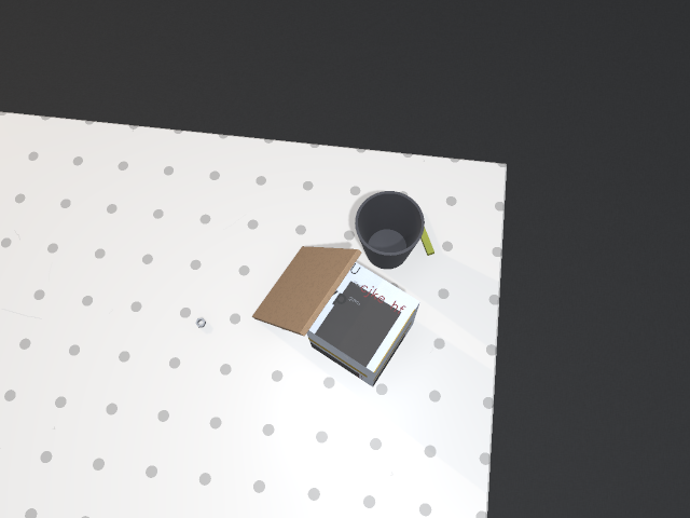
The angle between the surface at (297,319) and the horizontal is 54°.
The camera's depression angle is 71°.
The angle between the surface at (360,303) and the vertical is 90°.
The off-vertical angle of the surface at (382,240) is 90°.
